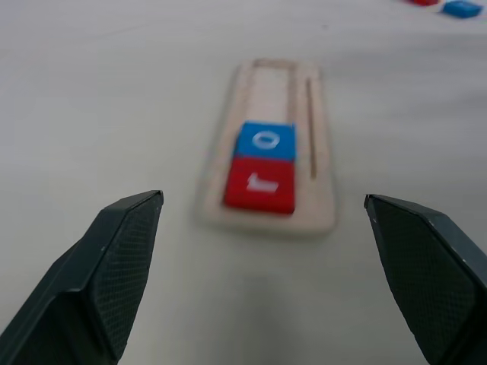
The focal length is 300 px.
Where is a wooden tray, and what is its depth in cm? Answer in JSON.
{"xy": [276, 90], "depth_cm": 23.5}
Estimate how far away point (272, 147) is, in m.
0.176
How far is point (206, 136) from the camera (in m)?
0.190
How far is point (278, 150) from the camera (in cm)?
17.3
